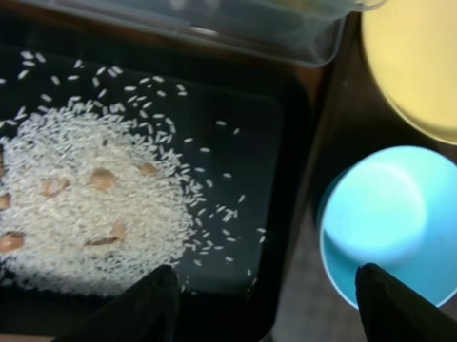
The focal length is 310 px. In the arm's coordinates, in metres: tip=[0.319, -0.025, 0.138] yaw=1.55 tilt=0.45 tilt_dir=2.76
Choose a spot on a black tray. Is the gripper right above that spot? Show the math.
Black tray: pixel (248, 96)
Going straight down, the gripper lands at: (231, 209)
Offset right in the picture ≈ 0.012 m
Offset up in the picture ≈ 0.086 m
Picture right, in the arm's axes = (cos(yaw), sin(yaw)) = (cos(1.55), sin(1.55)) = (0.021, 1.000)
Picture up, in the arm's axes = (-sin(yaw), cos(yaw)) = (-1.000, 0.021)
Move = offset right × picture right + offset up × picture up = 0.012 × (0.021, 1.000) + 0.086 × (-1.000, 0.021) = (-0.086, 0.014) m
New position = tip + move = (0.319, -0.025) + (-0.086, 0.014) = (0.233, -0.011) m
Length of the move = √((-0.086)² + 0.014²) = 0.087 m
Lined up (within 0.02 m)? 0.087 ≥ 0.02, so no
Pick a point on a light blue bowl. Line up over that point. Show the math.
Light blue bowl: pixel (401, 222)
Going straight down, the gripper lands at: (231, 209)
Offset right in the picture ≈ 0.141 m
Offset up in the picture ≈ -0.013 m
Picture right, in the arm's axes = (cos(yaw), sin(yaw)) = (cos(1.55), sin(1.55)) = (0.021, 1.000)
Picture up, in the arm's axes = (-sin(yaw), cos(yaw)) = (-1.000, 0.021)
Move = offset right × picture right + offset up × picture up = 0.141 × (0.021, 1.000) + (-0.013) × (-1.000, 0.021) = (0.016, 0.141) m
New position = tip + move = (0.319, -0.025) + (0.016, 0.141) = (0.335, 0.116) m
Length of the move = √(0.016² + 0.141²) = 0.142 m
Lined up before moving (within 0.02 m)? 0.142 ≥ 0.02, so no
